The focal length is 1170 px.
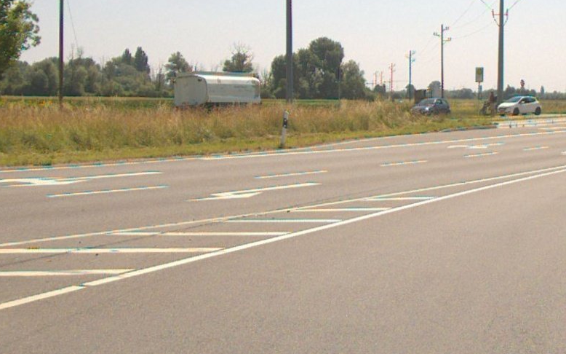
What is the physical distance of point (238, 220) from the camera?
49.9 ft

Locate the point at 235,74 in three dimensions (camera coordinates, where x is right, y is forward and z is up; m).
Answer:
(-2.75, 67.96, 5.61)

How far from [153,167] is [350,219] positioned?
10113 mm

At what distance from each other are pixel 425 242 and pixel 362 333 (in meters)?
5.42

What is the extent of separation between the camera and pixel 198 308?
8874mm

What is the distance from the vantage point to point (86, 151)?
3021 cm

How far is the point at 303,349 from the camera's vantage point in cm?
767

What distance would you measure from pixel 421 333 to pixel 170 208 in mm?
8667

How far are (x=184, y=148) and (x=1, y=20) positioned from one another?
6.60m

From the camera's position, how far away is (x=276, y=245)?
503 inches

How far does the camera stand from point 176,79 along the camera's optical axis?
66.0 m

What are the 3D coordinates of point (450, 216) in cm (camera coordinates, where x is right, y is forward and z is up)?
(237, 1652, -53)

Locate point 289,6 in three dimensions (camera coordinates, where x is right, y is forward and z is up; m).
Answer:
(0.34, 57.74, 7.98)

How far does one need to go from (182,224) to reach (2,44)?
20335 mm

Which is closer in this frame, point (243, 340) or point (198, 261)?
point (243, 340)

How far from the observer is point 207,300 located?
9159mm

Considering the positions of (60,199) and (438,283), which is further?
(60,199)

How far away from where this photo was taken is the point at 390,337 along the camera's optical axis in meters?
7.95

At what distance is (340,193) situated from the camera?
19948 millimetres

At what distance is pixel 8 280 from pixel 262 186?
1097 centimetres

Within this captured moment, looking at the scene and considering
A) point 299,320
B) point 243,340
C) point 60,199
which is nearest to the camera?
point 243,340

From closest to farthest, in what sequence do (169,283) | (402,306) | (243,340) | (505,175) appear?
1. (243,340)
2. (402,306)
3. (169,283)
4. (505,175)

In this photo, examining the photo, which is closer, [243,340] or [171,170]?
[243,340]
